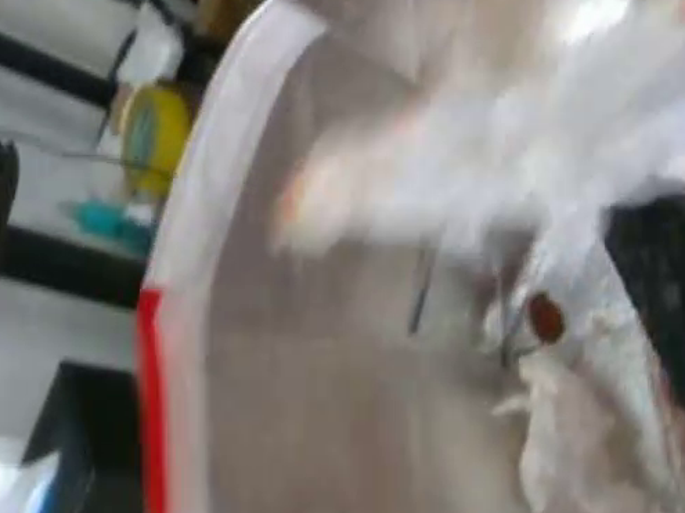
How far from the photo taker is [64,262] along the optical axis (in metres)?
0.85

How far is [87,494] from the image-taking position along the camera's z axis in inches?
24.57

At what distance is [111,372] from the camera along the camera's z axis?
0.74 m

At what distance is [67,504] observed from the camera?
634 mm

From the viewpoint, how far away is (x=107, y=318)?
0.90 metres

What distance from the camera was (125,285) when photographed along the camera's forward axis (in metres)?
0.92

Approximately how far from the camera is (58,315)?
2.796 ft

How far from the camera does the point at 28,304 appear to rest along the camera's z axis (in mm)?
836

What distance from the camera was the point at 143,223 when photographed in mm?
1033
